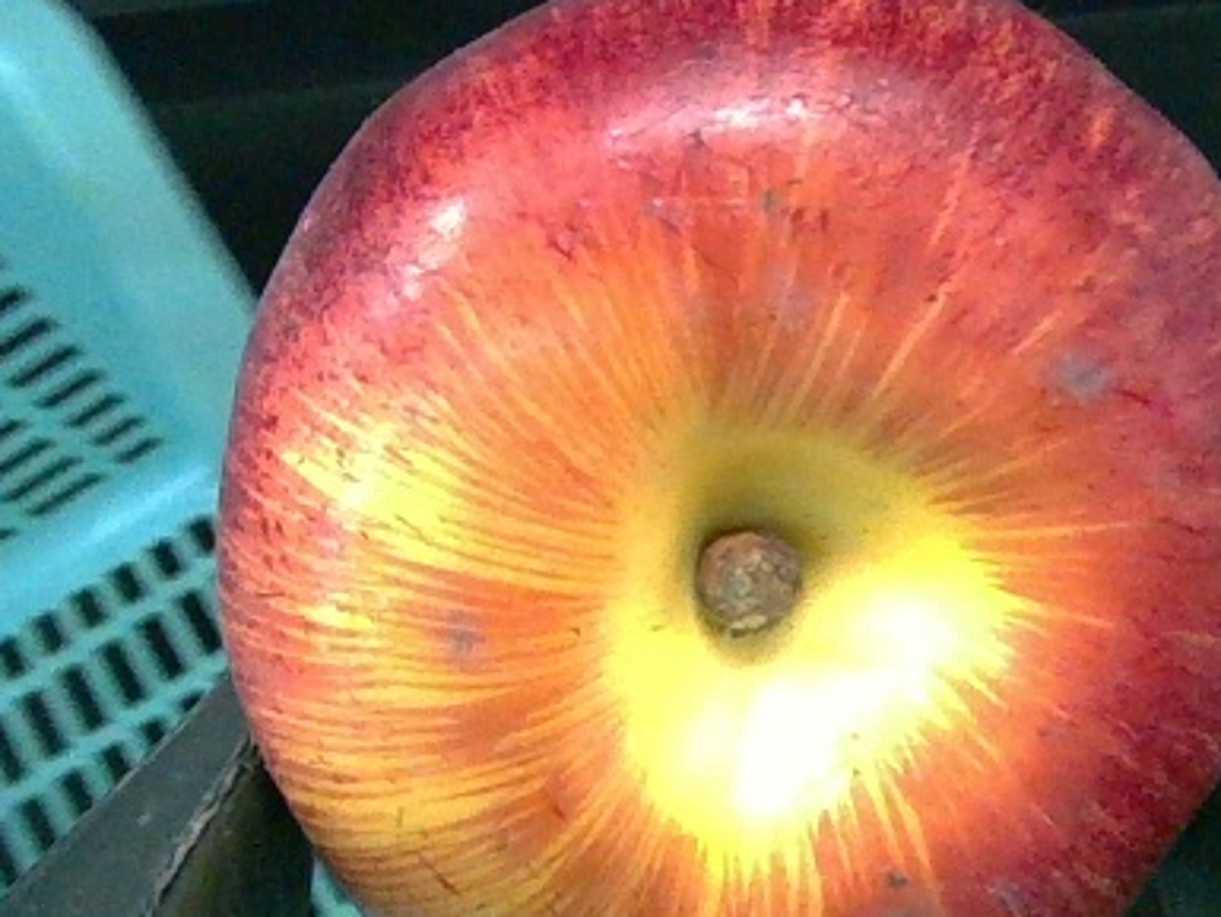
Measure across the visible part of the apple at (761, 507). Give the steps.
Physical size ≈ 6.5 cm
Opposite edges: (316, 194), (1190, 810)
Size in pixels = √((1190 - 316)² + (810 - 194)²) = 1069 px
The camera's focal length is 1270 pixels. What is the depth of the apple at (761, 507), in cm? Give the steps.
Distance from the camera = focal length × physical size / size in pixels = 1270 × 6.5 / 1069 = 7.7 cm
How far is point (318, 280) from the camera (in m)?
0.072
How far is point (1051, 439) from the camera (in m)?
0.069
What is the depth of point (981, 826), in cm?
7.3
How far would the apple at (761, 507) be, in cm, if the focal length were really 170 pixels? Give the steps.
Distance from the camera = focal length × physical size / size in pixels = 170 × 6.5 / 1069 = 1.0 cm
